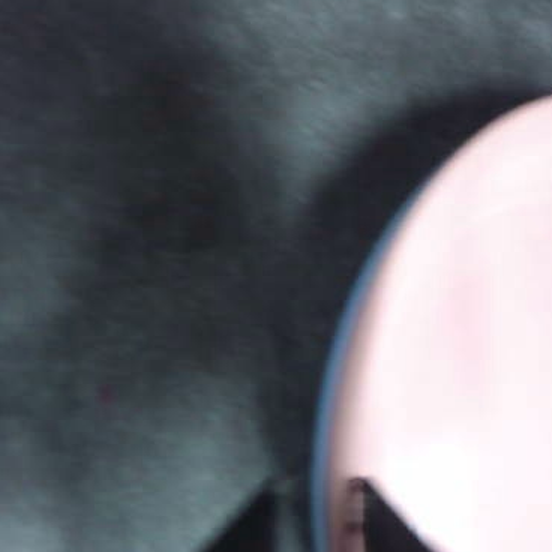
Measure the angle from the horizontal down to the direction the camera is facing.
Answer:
approximately 67 degrees
